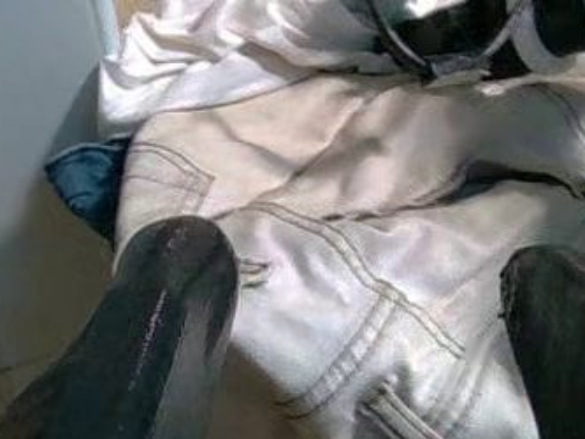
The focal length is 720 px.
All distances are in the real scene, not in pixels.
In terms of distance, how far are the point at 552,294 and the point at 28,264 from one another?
396 millimetres

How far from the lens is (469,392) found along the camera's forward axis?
233 mm

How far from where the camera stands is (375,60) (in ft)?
1.251

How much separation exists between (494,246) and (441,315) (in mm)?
40

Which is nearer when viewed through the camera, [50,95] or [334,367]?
[334,367]

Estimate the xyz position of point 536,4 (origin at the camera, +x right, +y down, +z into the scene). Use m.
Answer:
(0.113, -0.100, 0.326)

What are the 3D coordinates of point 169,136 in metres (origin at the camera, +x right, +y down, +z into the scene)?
(-0.061, -0.041, 0.355)

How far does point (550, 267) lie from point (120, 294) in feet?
0.181

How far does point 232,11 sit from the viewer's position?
391 millimetres

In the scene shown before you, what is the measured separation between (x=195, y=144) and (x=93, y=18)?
8.3 cm

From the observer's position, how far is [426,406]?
0.759 feet

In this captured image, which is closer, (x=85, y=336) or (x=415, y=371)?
(x=85, y=336)

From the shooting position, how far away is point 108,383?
64 mm

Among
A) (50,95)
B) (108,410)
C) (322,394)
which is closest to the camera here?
(108,410)

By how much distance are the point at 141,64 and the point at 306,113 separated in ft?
0.305

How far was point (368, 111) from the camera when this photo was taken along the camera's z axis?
0.358 metres

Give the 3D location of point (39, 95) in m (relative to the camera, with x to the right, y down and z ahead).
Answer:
(-0.130, -0.064, 0.369)

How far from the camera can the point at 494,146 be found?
319 millimetres

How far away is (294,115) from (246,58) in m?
0.045

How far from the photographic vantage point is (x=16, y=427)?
0.062m

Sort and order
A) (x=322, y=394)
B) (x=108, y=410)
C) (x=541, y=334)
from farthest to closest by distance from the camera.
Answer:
(x=322, y=394)
(x=541, y=334)
(x=108, y=410)

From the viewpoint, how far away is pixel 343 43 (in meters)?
0.382

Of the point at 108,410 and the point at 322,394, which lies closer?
the point at 108,410
